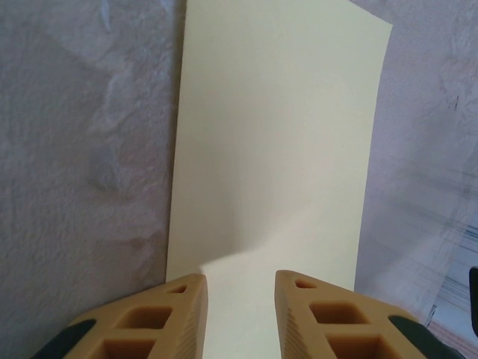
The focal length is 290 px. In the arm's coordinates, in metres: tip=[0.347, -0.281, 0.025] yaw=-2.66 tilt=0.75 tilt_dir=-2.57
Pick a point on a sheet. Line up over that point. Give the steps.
Sheet: pixel (276, 134)
Where the gripper would land: (223, 272)
Error right in the image ≈ 0.022 m
Error up in the image ≈ 0.044 m
Image right, in the arm's axes = (cos(yaw), sin(yaw)) = (cos(-2.66), sin(-2.66)) = (-0.886, -0.463)
Image up, in the arm's axes = (-sin(yaw), cos(yaw)) = (0.463, -0.886)
Move = error right × image right + error up × image up = 0.022 × (-0.886, -0.463) + 0.044 × (0.463, -0.886) = (0.001, -0.049) m
Target = tip + move = (0.347, -0.281) + (0.001, -0.049) = (0.348, -0.330) m
Length of the move = √(0.001² + (-0.049)²) = 0.049 m
Lined up to begin with (within 0.02 m)? 0.049 ≥ 0.02, so no
